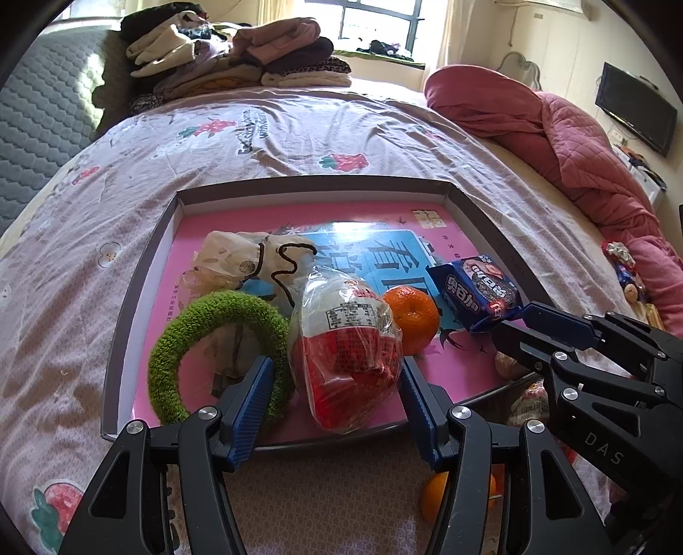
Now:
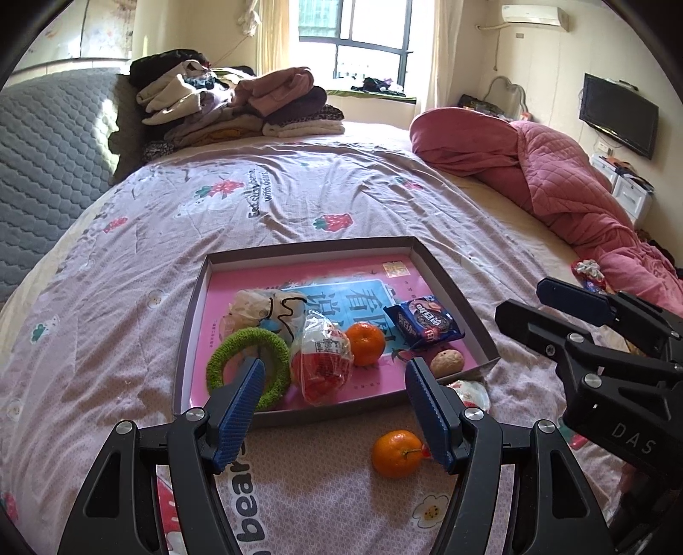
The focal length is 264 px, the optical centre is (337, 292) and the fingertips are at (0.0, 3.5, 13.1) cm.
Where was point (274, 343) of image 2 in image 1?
[264, 317]
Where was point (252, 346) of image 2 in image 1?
[230, 323]
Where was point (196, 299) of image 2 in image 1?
[154, 250]
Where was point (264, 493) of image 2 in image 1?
out of view
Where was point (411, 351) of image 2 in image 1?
[467, 333]
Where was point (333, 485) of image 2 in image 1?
[360, 547]
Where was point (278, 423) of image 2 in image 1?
[268, 460]
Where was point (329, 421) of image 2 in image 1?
[352, 448]
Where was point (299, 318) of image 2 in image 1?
[304, 277]
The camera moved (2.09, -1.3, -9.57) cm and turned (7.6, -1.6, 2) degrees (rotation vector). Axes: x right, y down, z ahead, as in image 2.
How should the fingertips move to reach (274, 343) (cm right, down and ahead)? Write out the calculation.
Match in image 1: (264, 317)
Lens distortion: small
Without the rotation = (264, 317) rotated by (-7.6, 1.6, -2) degrees = (272, 355)
Disparity in y = 355 - 343 = 12 px
Pixels from centre = 355 - 292 = 63 px
Depth = (focal length * move down - pixels from centre * move ahead) / disparity = (264 * (-1.3) - 63 * (-9.57)) / 12 = (-343.2 - (-602.91)) / 12 = 259.71 / 12 = 21.6 cm
Right of the camera: about -5.4 cm
Down from the camera: about 4.2 cm
From the fingertips = (right, down, depth) - fingertips = (-5.4, 4.2, 21.6) - (0.0, 3.5, 13.1) = (-5.4, 0.7, 8.5) cm
Between the fingers? no
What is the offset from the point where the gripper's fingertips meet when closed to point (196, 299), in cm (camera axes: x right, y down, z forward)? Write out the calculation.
Match in image 1: (154, 250)
Lens distortion: too large to triangulate
Estimated depth: about 27.1 cm
Right of the camera: about -16.1 cm
Down from the camera: about 0.8 cm
From the fingertips = (right, down, depth) - fingertips = (-16.1, 0.8, 27.1) - (0.0, 3.5, 13.1) = (-16.1, -2.7, 14.0) cm
Between the fingers? no
